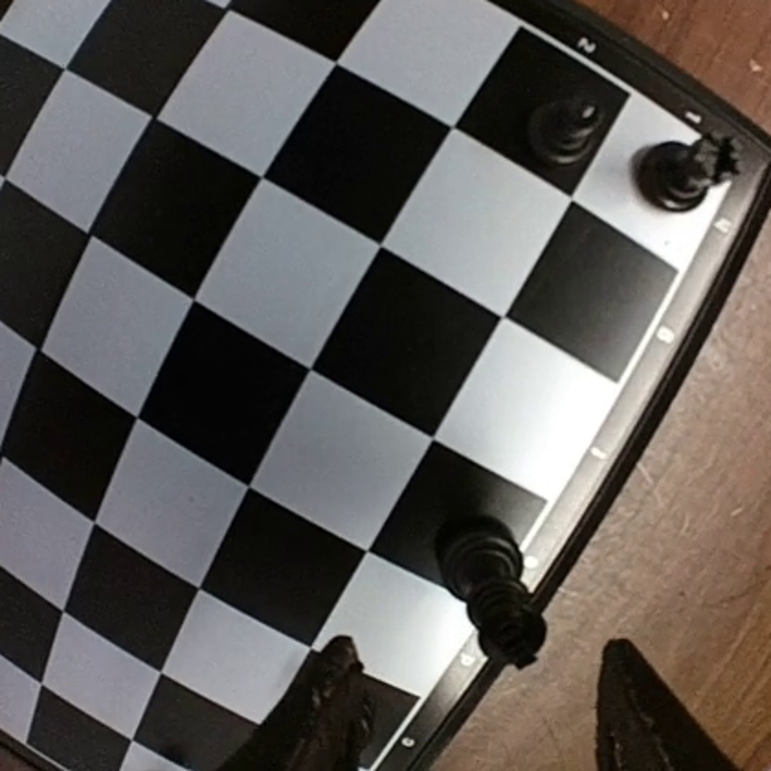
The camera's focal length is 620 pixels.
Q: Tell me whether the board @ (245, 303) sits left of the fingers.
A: yes
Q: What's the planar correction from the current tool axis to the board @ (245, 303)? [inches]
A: Go 2.1 inches left and 1.6 inches up.
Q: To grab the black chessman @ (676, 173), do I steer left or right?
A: I'm going with right.
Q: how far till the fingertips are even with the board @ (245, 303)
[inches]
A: Estimated 2.4 inches.
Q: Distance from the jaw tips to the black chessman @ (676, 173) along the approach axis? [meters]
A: About 0.071 meters along the axis.
